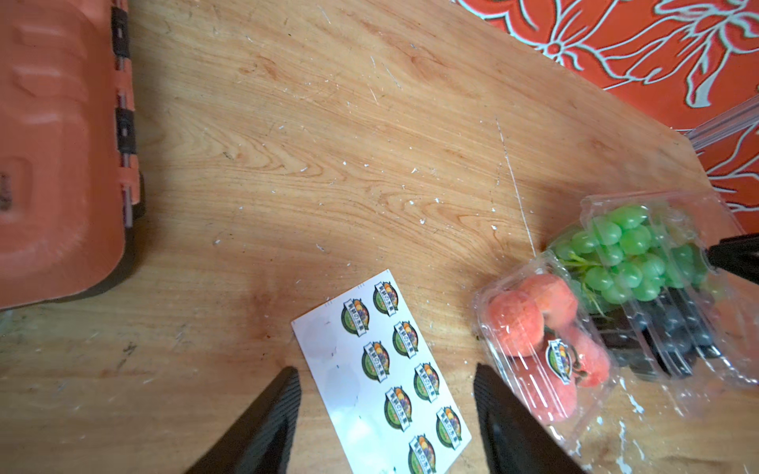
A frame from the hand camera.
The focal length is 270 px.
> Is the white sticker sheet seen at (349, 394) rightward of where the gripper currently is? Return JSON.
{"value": false}
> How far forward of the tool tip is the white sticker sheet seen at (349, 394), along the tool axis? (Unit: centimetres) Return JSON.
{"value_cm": 3.7}
